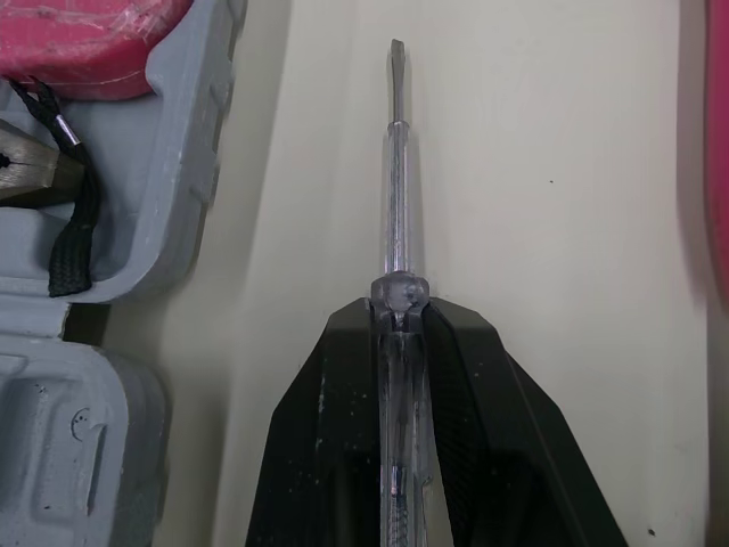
Looking at this photo, what's the depth of the spot at 326,201 (inches)? around 4.2 inches
Depth estimate for the spot at 25,472, please. [inches] around 3.8 inches
Find the distance between the spot at 574,452 and the camera. [inches] around 2.4 inches
Kindly provide the distance between the spot at 457,155 and the spot at 207,266. [inches] around 2.5 inches
How far away from the viewer does the spot at 457,155 sit (inches)? around 4.2 inches
How far back from the lens is the spot at 50,46 (inches)? around 4.0 inches
